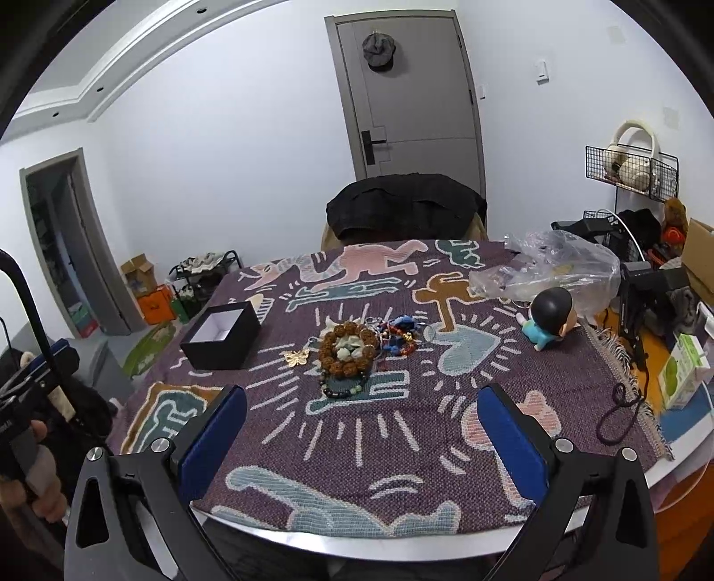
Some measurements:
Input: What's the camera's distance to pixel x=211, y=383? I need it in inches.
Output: 14.9in.
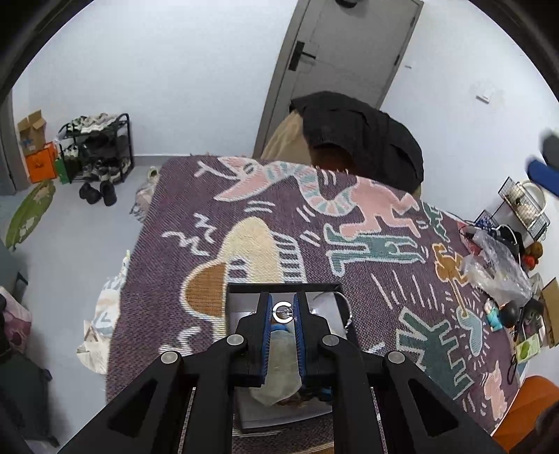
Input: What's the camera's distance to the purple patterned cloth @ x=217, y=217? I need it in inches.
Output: 11.2in.
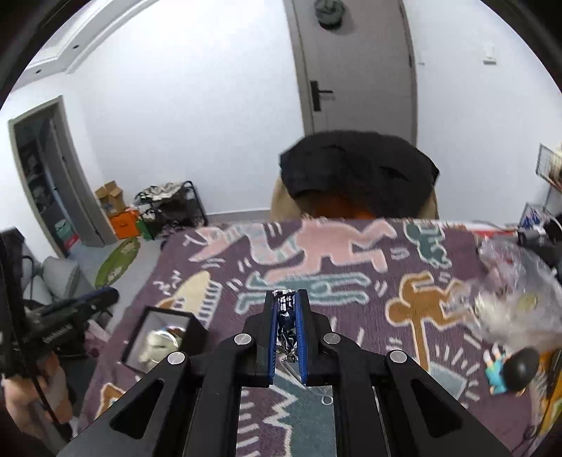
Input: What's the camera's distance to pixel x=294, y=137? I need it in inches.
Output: 58.2in.
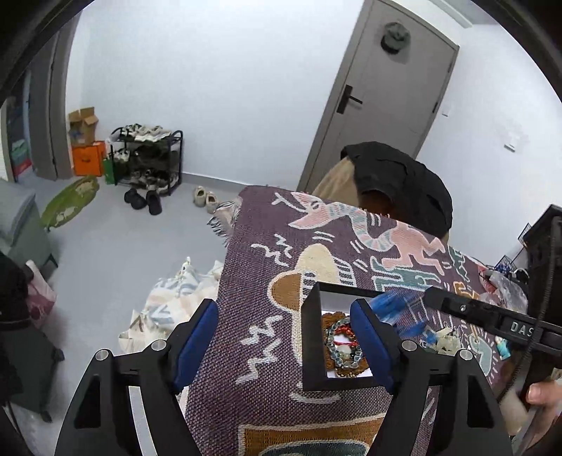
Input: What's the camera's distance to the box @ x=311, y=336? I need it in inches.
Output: 8.5in.
